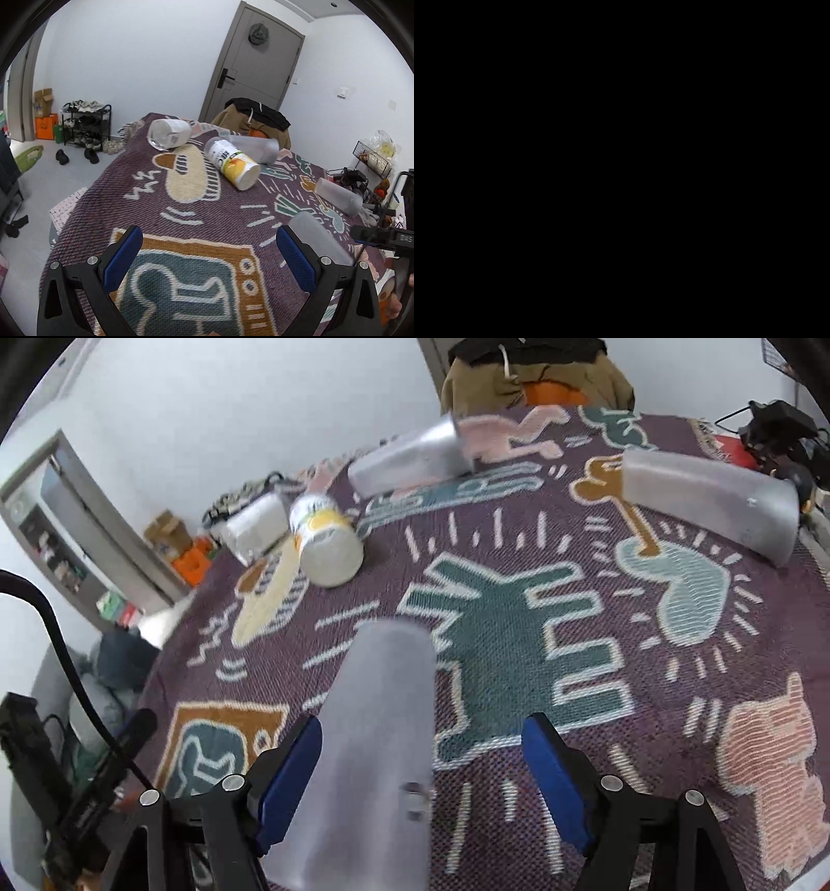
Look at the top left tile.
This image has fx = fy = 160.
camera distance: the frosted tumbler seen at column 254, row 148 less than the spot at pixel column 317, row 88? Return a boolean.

True

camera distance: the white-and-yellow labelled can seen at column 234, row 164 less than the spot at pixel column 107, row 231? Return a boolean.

False

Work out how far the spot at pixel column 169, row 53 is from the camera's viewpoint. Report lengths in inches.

I'd estimate 47.1 inches.

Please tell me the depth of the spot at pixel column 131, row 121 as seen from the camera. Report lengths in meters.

1.567 meters from the camera.

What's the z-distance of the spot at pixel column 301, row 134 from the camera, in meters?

1.299 meters from the camera.

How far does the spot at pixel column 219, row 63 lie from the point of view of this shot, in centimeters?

Close to 132.5 centimeters.

